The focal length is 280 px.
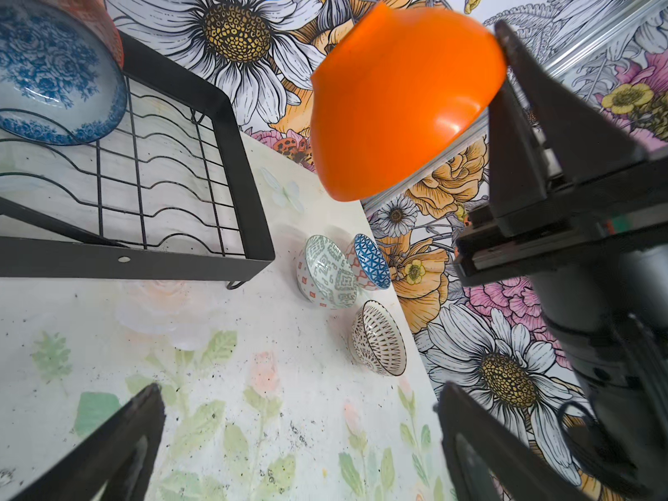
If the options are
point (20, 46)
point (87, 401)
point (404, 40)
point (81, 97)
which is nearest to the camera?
point (404, 40)

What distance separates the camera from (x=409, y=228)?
84.4 cm

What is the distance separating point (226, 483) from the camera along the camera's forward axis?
24.8 cm

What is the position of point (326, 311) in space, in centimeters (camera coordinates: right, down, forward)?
(-1.7, 9.6, 48.2)

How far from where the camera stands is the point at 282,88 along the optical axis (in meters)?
0.52

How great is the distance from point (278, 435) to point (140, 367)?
0.16 meters

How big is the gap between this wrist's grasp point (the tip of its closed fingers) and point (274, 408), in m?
0.26

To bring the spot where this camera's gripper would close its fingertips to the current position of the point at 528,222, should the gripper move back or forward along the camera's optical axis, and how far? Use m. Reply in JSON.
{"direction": "forward", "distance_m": 0.037}

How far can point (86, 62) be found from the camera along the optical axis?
0.799 feet

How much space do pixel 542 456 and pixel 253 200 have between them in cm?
70.0

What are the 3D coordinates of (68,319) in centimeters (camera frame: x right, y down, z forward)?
(-21.5, 5.3, 20.7)

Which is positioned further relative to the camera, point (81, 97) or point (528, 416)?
point (528, 416)

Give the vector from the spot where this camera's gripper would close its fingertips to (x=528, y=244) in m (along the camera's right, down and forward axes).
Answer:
(0.098, -0.051, 0.042)

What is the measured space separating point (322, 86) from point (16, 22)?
0.29 meters

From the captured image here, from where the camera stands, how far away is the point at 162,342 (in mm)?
255

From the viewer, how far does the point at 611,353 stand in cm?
13.5

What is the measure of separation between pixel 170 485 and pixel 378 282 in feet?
1.46

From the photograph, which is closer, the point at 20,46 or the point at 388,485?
the point at 20,46

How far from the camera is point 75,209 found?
0.23 m

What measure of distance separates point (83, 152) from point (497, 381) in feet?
2.65

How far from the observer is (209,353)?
286mm

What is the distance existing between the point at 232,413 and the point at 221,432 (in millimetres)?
20

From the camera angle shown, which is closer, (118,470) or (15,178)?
(118,470)

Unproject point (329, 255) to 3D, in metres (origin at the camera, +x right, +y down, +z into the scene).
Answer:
(-0.012, 0.007, 0.497)

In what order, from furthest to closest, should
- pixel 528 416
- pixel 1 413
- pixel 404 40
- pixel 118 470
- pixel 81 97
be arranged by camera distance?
1. pixel 528 416
2. pixel 81 97
3. pixel 1 413
4. pixel 404 40
5. pixel 118 470

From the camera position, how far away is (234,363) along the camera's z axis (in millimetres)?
305

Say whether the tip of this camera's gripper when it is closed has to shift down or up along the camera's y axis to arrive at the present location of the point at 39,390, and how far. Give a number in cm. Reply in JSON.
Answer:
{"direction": "down", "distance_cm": 4.5}
